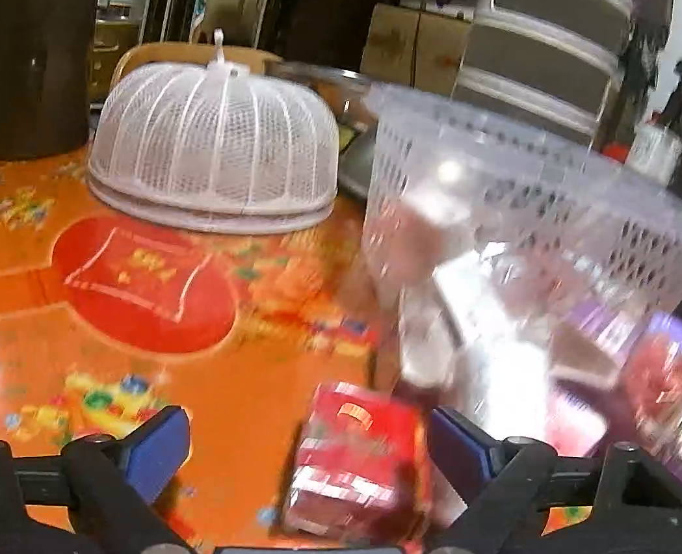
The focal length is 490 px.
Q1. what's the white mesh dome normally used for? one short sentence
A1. It's normally used to cover food and keep insects off.

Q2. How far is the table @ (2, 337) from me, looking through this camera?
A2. 20.3 centimeters

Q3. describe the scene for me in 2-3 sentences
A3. A two-jawed gripper is over a table with a bright orange, colorfully patterned covering. On the table are a white mesh dome, a red box and a clear perforated plastic basket by a pile of packaged items. The background is a cluttered room with cardboard boxes, and the image is somewhat blurry.

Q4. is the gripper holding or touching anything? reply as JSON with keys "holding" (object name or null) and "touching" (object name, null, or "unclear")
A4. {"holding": null, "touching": "unclear"}

